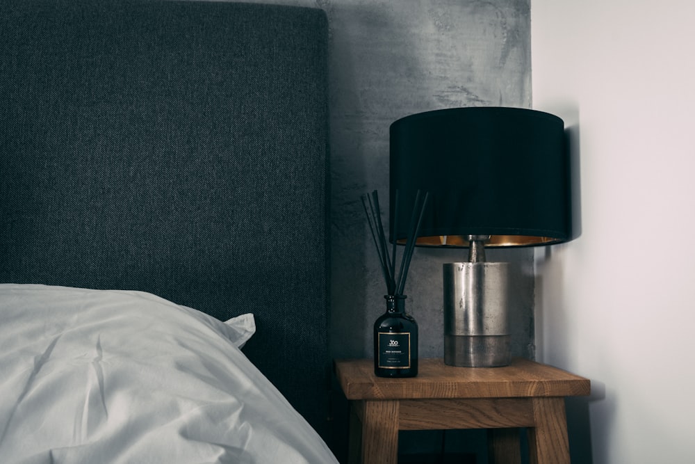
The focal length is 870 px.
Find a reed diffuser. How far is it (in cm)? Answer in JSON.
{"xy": [395, 314], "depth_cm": 136.9}
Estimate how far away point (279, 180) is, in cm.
144.4
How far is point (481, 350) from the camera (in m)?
1.412
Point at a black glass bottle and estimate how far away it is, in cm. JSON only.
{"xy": [395, 341], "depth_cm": 134.0}
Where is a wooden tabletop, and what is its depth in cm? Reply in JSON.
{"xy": [460, 380], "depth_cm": 128.4}
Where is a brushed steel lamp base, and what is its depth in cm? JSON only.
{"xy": [476, 311], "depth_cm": 141.2}
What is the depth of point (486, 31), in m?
1.656
